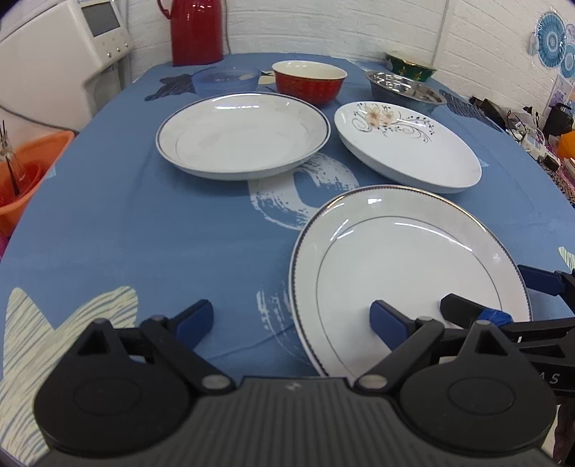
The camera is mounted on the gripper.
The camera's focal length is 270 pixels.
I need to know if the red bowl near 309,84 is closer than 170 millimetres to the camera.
no
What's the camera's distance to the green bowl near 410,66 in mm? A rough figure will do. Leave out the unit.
579
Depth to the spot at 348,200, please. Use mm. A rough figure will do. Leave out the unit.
192
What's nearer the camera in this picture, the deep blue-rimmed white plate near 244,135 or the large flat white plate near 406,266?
large flat white plate
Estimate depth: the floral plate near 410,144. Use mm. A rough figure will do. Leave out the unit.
311
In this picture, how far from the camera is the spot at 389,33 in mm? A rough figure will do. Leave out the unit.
621
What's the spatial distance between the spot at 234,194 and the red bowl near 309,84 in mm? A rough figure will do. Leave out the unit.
195
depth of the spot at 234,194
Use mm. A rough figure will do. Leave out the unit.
227
